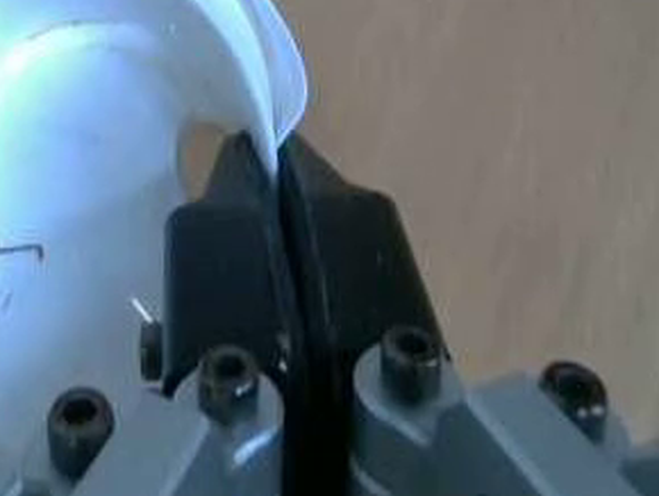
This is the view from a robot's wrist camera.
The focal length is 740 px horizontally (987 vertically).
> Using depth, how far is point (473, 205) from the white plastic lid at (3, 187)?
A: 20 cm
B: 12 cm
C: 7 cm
B
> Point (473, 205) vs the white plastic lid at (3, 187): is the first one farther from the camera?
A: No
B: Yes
B
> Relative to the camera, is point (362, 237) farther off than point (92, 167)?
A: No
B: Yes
A
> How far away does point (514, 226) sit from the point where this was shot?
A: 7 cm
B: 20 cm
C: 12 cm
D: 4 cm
B
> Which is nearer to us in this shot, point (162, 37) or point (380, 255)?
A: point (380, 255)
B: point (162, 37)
A
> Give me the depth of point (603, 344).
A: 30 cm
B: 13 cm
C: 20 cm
C
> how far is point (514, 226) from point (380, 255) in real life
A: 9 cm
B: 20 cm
A
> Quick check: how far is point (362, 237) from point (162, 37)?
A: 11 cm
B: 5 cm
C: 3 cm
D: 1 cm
B
